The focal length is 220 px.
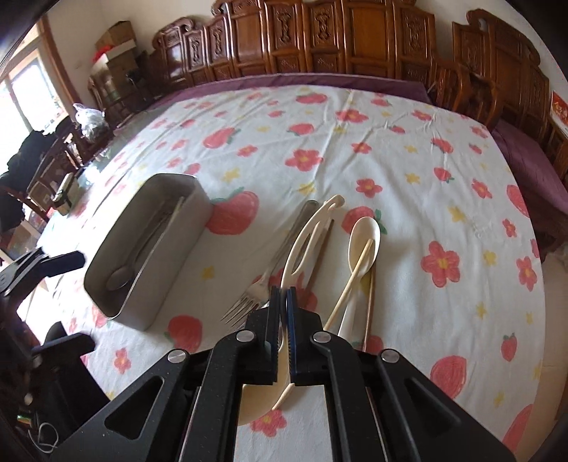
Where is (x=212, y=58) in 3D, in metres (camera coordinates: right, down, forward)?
(-0.480, -1.230, 1.046)

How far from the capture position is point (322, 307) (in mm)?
200

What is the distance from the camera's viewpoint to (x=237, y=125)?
0.429 meters

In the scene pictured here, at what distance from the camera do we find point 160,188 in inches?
11.97

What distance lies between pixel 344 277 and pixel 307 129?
29.0 centimetres

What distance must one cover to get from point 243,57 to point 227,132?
3.547 ft

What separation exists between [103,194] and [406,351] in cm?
66.8

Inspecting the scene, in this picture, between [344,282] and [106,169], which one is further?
[106,169]

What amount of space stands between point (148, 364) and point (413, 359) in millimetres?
281

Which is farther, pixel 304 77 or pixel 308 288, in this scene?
pixel 304 77

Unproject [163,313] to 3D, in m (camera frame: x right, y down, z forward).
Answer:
(-0.141, 0.087, 0.221)

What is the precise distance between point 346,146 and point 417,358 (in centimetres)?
31.4

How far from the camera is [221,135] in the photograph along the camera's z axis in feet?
1.364

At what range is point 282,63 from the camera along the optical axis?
3.150 ft

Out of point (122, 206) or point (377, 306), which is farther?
point (122, 206)

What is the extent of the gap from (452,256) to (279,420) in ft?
0.822

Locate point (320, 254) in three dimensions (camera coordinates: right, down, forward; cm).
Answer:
(4.0, 1.6, 23.0)

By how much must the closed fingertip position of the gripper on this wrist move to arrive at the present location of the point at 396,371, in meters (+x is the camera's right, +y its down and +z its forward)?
(0.037, 0.008, -0.072)

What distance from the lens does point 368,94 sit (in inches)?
17.48

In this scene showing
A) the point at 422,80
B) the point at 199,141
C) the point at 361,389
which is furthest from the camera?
the point at 422,80

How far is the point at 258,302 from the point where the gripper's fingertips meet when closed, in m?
0.091

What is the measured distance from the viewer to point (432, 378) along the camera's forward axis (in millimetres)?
138

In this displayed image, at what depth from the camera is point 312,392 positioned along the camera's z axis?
0.519ft

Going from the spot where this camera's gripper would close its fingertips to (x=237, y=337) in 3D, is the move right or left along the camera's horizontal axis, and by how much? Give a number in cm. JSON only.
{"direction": "left", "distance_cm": 1.9}

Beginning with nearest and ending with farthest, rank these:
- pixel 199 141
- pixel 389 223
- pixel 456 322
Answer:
1. pixel 456 322
2. pixel 389 223
3. pixel 199 141

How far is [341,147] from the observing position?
0.325 metres

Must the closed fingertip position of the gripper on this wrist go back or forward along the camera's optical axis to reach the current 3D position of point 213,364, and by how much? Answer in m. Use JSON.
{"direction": "back", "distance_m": 0.066}
